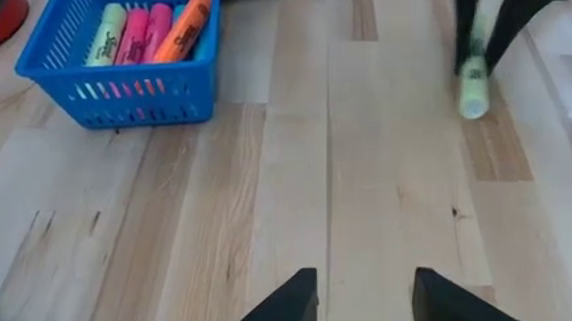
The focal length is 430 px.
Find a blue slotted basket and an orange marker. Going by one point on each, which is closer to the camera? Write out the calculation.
Blue slotted basket: at (143, 94), depth ~ 26.8 cm
Orange marker: at (198, 8), depth ~ 31.8 cm
Compare the depths: 26.8 < 31.8
Closer: blue slotted basket
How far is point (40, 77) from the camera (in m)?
0.244
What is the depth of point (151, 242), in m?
0.244
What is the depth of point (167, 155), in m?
0.282
